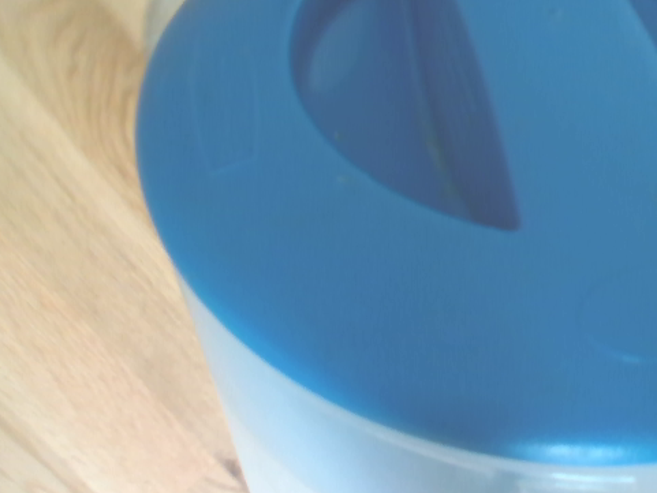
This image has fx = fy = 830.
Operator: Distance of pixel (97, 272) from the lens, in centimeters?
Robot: 37.9 cm
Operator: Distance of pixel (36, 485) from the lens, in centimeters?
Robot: 38.0 cm
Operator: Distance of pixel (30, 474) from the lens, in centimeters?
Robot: 37.9 cm
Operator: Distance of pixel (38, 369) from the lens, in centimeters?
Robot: 37.7 cm
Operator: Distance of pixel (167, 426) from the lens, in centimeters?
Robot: 38.9 cm
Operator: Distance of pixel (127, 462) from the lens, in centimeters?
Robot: 38.7 cm
